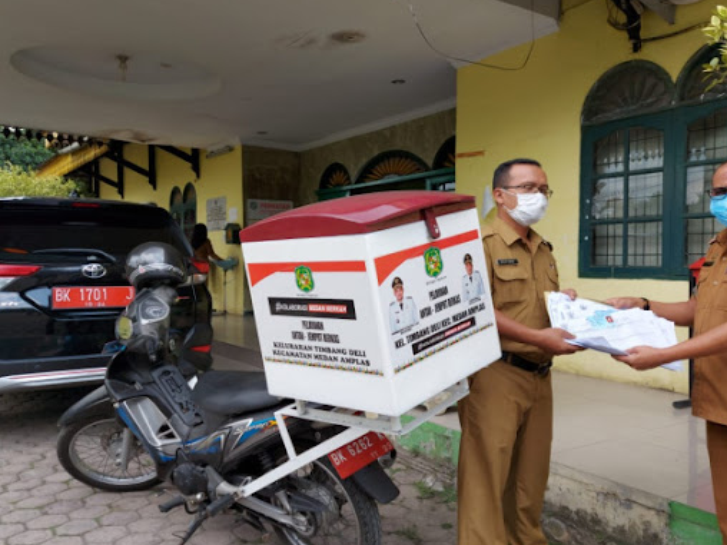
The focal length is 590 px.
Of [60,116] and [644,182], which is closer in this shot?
[644,182]

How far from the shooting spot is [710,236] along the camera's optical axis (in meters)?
4.30

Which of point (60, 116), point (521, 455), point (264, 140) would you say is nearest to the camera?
point (521, 455)

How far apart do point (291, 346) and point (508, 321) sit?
30.4 inches

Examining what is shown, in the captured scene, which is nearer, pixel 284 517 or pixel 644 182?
pixel 284 517

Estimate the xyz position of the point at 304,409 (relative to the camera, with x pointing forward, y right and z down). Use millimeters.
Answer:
(2016, -201, 466)

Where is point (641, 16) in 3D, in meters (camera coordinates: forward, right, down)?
(4.57, 2.19, -2.01)

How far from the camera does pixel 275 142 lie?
10.2 meters

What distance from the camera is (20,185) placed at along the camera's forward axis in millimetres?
19953

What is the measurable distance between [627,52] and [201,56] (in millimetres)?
4062

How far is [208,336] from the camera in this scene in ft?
13.9

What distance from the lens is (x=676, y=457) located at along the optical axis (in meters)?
3.10

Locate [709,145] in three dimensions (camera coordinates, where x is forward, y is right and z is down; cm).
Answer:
(433, 258, -95)

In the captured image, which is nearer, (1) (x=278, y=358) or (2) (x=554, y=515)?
(1) (x=278, y=358)

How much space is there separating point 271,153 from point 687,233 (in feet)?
24.1

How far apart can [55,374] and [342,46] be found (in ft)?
12.6

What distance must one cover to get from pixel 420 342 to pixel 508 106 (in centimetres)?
444

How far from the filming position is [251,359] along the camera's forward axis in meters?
6.16

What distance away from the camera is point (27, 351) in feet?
12.1

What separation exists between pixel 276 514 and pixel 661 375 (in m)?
3.40

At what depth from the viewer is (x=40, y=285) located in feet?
12.2

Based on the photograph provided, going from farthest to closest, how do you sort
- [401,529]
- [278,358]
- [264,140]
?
1. [264,140]
2. [401,529]
3. [278,358]

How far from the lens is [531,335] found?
6.70ft
